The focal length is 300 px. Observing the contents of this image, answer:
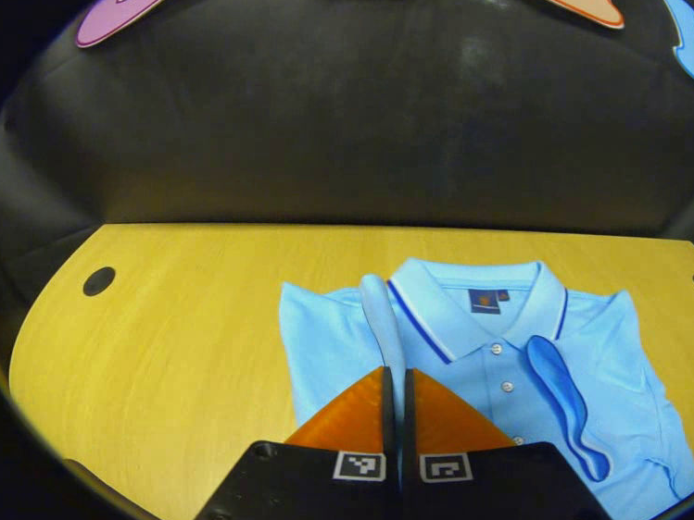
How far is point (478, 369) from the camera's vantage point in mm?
171

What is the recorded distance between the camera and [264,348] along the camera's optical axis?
201 mm

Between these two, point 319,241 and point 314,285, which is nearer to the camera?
point 314,285

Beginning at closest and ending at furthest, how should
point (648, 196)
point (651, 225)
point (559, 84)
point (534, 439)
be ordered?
1. point (534, 439)
2. point (559, 84)
3. point (648, 196)
4. point (651, 225)

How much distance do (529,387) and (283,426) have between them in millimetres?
157

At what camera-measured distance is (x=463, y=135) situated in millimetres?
236

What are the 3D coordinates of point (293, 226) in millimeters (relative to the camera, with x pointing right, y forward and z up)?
(-62, 332, 43)

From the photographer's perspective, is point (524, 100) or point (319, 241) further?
point (319, 241)

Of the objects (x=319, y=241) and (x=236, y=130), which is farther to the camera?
(x=319, y=241)

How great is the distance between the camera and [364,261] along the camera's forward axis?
28.0 centimetres

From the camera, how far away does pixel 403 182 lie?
281 millimetres

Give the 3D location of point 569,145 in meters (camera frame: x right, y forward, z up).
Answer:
(0.226, 0.223, 0.139)

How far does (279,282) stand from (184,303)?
94 mm

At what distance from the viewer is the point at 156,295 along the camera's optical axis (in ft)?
0.812

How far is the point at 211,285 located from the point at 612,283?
412mm

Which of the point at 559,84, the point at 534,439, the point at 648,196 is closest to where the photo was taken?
the point at 534,439

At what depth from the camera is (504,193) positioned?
0.908 feet

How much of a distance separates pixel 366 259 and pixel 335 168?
0.104 m

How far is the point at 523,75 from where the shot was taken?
18.0 cm

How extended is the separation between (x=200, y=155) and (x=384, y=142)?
0.190 meters

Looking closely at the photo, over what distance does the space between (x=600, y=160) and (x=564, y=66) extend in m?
0.138

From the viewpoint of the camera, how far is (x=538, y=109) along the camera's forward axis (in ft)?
0.663

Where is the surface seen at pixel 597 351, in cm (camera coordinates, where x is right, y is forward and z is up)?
(18.1, 15.2, -8.1)
